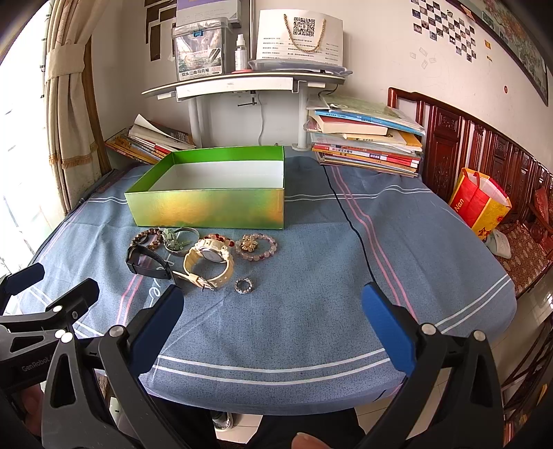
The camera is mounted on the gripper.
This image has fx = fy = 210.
**Along the optical axis, what's the offset from the point at [151, 328] to the point at [248, 103]? A rough figure will do. Answer in a sentence.**
Depth-wise, the point at [248, 103] exceeds the point at [151, 328] by 20 inches.

**Tell me the distance between the point at [294, 308] and the point at [248, 103]. A rough figure will do. Answer in a sentence.**
The point at [248, 103] lies at a distance from the point at [294, 308] of about 24 inches.

**In the actual world, the point at [151, 328] is how far from the point at [150, 188]? A rough figure will do. Answer in a sentence.**
The Euclidean distance from the point at [151, 328] to the point at [150, 188] measures 16 inches.

**Depth to the point at [294, 308], please. A rough figure will do. Answer in a sentence.**
Seen from the camera, the point at [294, 308] lies at a depth of 9 inches.

**Quick one: depth of the point at [150, 188]? A rough figure will do. Tell me briefly.**
The scene depth at the point at [150, 188] is 15 inches.

**How far away from the viewer does the point at [144, 125] sit? A rough figure will do. Tell me briefly.**
The depth of the point at [144, 125] is 19 inches.

**Please report the distance between the lens and the point at [190, 86]. A rough figure will do. Answer in a sentence.**
The distance from the camera to the point at [190, 86] is 14 inches.

